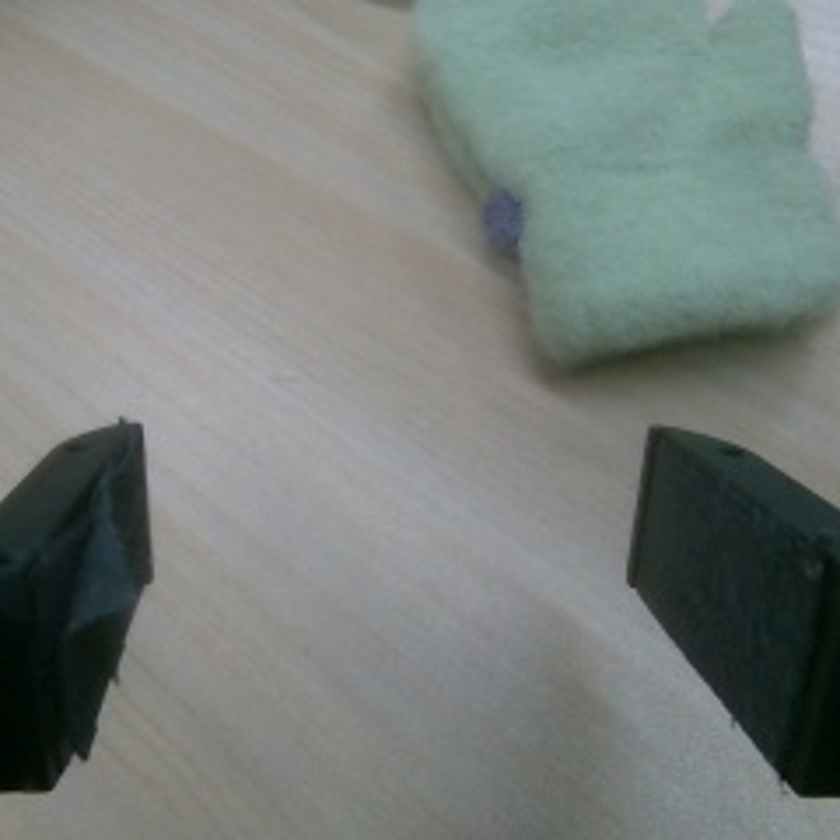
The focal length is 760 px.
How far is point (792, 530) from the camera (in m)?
0.071
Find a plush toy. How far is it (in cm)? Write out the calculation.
Position in the image: (624, 110)
Endpoints: (472, 186), (807, 131)
Size in pixels = √((807 − 472)² + (186 − 131)²) = 339 px
Physical size ≈ 6.9 cm
Depth = focal length × physical size ÷ size in pixels = 760 × 6.9 ÷ 339 = 15.5 cm
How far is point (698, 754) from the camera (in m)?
0.117
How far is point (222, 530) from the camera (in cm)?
14.0
